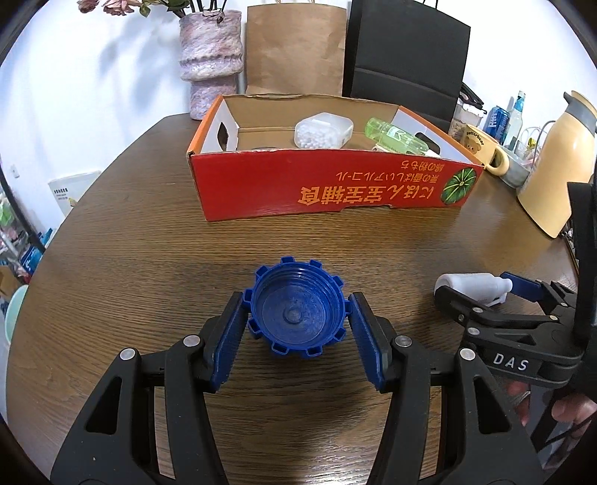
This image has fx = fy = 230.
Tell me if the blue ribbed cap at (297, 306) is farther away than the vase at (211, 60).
No.
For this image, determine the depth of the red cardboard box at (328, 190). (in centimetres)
19.6
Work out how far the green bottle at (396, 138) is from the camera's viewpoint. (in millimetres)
242
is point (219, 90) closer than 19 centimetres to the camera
No.
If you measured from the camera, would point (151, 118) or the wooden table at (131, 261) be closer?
wooden table at (131, 261)
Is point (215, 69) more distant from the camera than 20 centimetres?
Yes.
